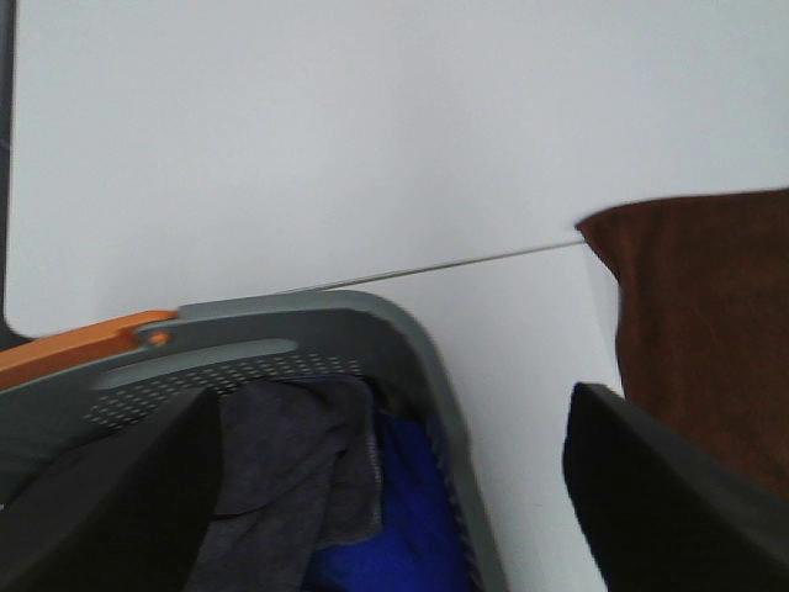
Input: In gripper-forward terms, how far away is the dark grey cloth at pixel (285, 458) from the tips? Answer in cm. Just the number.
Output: 21.4
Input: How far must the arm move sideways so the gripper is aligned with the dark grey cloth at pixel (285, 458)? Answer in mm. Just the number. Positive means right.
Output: -64
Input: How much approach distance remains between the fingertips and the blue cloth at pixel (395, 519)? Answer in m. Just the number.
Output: 0.199
